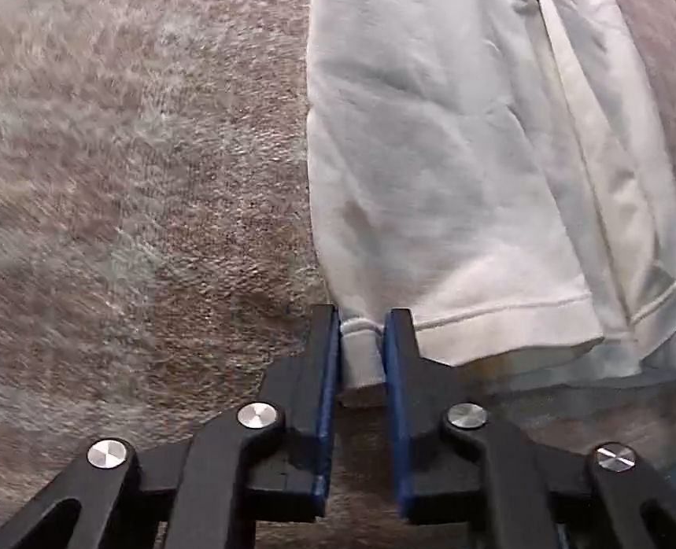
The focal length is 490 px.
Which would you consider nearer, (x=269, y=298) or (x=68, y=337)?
(x=68, y=337)

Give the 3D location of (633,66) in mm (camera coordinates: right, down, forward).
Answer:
(172, -115, 224)

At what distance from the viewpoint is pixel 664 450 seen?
0.595 feet

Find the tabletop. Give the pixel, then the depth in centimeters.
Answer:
(41, 95), 11.9 centimeters

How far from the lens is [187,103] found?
13.5cm

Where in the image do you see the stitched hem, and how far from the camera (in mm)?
[360,347], 117 mm

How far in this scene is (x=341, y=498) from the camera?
0.125 m

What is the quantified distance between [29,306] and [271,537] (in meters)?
0.086

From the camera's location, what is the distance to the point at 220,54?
0.143 m

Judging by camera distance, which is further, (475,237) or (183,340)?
(475,237)

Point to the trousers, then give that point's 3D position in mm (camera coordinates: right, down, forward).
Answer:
(435, 57), at (37, -81, 166)

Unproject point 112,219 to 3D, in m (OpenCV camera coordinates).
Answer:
(-0.061, -0.013, 0.120)

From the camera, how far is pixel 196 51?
14.0cm

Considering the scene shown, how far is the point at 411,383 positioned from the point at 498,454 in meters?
0.027

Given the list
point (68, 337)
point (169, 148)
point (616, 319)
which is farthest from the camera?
point (616, 319)

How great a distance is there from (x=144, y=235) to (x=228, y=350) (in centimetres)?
3.8

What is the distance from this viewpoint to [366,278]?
0.445 feet

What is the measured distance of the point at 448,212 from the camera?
0.491 ft

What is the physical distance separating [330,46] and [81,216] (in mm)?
98

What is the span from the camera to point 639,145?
207mm
